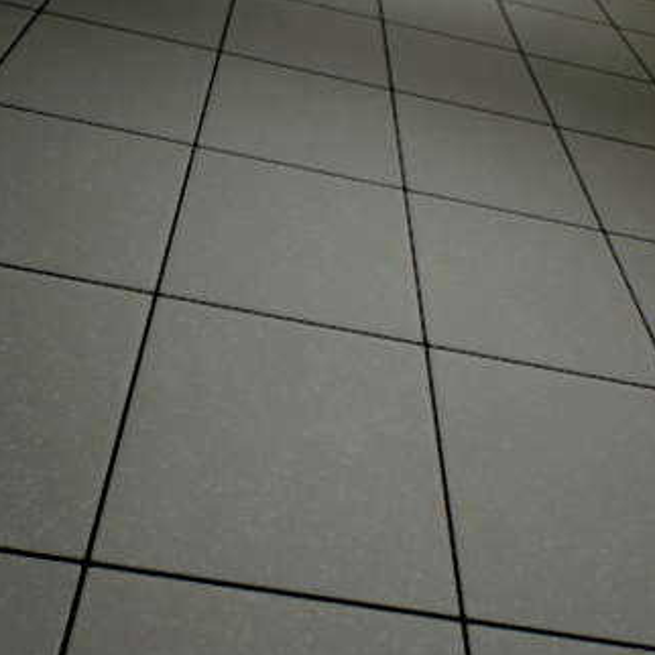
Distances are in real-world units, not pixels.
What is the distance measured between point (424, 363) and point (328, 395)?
0.69 ft

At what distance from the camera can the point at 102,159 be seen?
1.36 metres

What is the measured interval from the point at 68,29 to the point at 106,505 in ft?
4.64

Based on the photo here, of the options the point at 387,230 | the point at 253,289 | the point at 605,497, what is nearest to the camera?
the point at 605,497

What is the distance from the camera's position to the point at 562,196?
1750 mm

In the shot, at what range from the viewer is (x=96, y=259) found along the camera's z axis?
1.15 meters

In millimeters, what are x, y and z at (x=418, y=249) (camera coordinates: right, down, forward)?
(184, -165, 1431)

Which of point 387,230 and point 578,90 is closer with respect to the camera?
point 387,230

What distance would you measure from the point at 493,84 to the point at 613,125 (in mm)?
384

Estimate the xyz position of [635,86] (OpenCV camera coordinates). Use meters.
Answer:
(1.04, -0.82, 2.42)

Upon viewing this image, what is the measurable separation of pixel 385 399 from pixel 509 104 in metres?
1.31

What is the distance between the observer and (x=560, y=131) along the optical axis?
6.62 feet

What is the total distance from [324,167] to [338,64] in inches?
22.6

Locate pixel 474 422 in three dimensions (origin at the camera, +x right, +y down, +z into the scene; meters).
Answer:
(0.24, 0.16, 1.13)

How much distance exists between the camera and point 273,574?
2.77 ft

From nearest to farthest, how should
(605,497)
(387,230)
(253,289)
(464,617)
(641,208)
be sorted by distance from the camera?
(464,617) < (605,497) < (253,289) < (387,230) < (641,208)

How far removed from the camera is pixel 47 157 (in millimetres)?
1315

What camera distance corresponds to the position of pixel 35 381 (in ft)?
3.09

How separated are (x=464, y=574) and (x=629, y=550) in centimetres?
29

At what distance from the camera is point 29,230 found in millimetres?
1156

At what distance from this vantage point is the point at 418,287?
4.39 ft

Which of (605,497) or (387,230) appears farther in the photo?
(387,230)

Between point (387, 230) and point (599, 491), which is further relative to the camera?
point (387, 230)
